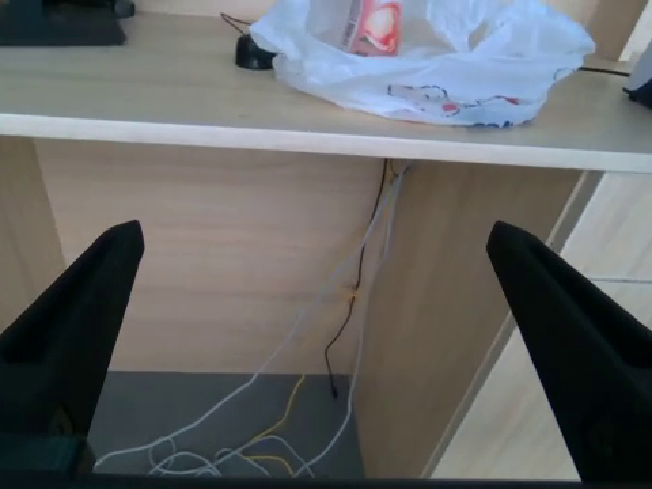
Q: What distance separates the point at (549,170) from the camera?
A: 51 cm
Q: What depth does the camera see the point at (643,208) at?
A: 47 cm
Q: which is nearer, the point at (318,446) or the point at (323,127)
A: the point at (323,127)
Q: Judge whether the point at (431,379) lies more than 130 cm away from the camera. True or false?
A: false
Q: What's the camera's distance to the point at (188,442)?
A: 111 cm
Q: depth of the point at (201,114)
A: 38 cm
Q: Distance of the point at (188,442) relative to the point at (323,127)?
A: 101 cm
